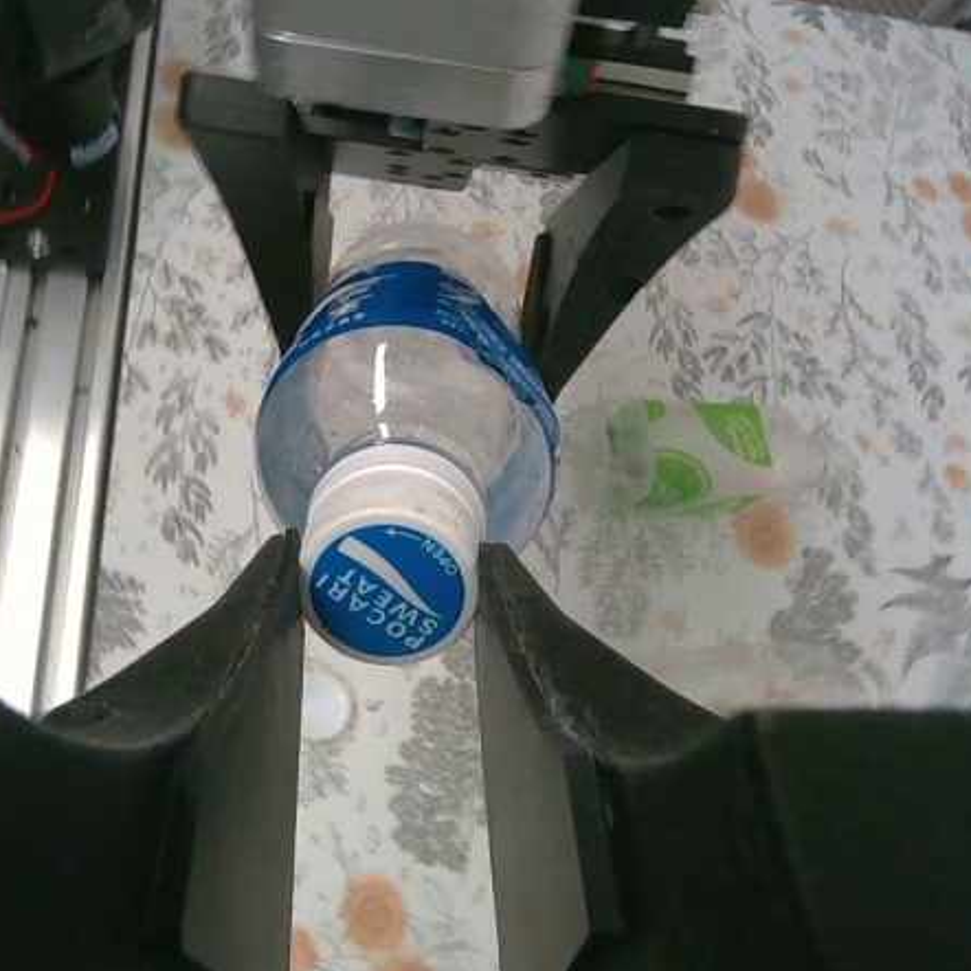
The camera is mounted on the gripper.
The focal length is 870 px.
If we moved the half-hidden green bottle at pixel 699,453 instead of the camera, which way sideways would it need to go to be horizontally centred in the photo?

Left.

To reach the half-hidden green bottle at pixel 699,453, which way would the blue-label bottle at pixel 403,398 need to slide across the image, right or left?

Right.

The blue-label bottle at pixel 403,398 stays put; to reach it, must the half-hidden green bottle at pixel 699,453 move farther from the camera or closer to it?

Closer.

